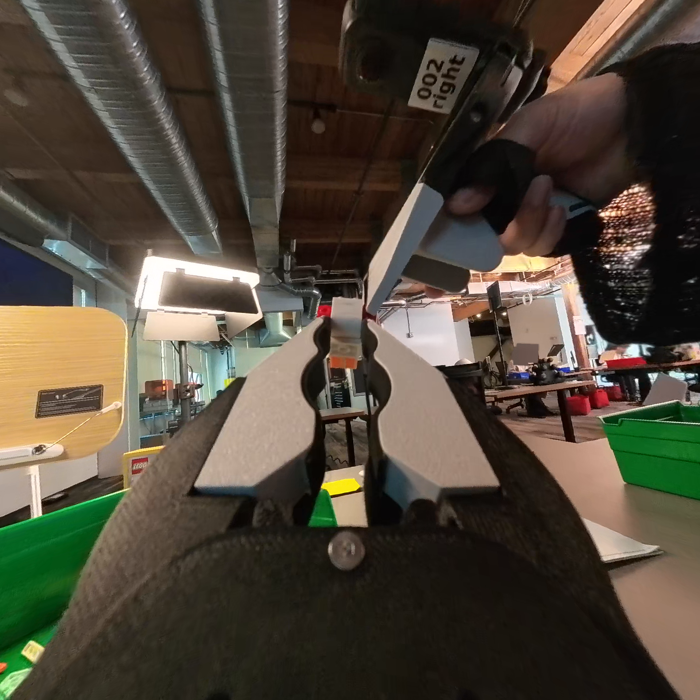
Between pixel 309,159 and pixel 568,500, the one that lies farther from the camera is pixel 309,159.
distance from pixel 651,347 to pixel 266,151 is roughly 474 cm
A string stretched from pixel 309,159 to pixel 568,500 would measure 380 cm.
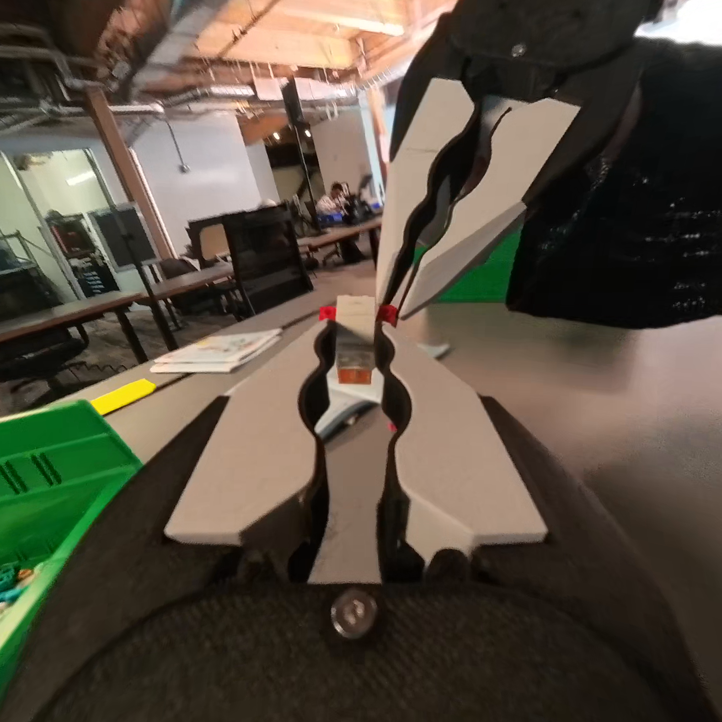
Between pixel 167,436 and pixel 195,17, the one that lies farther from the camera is pixel 195,17.
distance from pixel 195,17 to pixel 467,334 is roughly 426 cm
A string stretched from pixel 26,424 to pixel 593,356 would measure 44 cm.
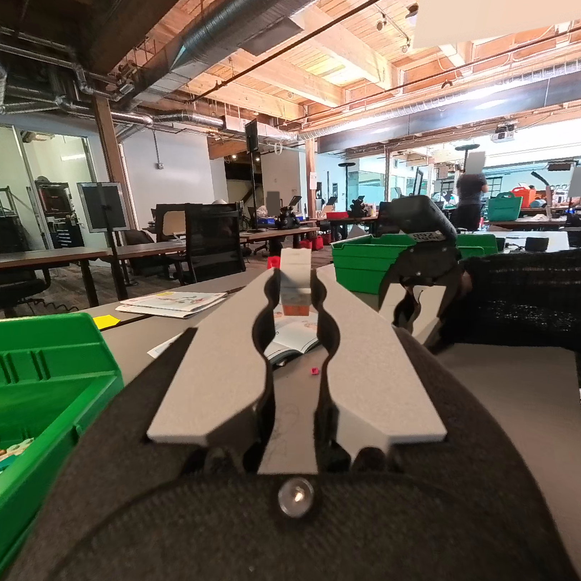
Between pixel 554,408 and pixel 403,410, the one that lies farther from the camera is pixel 554,408.
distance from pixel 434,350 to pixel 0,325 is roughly 42 cm
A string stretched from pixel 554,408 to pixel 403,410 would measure 27 cm.
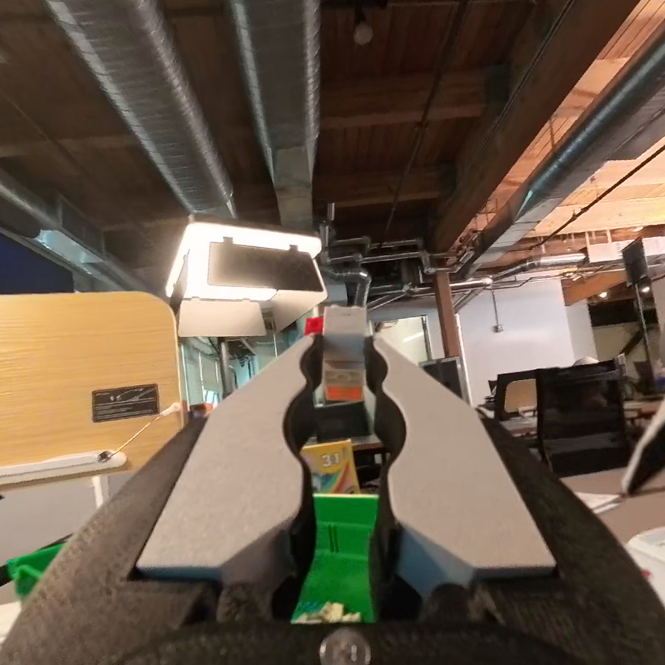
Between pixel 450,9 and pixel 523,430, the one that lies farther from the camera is pixel 450,9.
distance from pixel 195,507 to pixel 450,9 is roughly 366 cm
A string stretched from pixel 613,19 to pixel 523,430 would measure 239 cm.
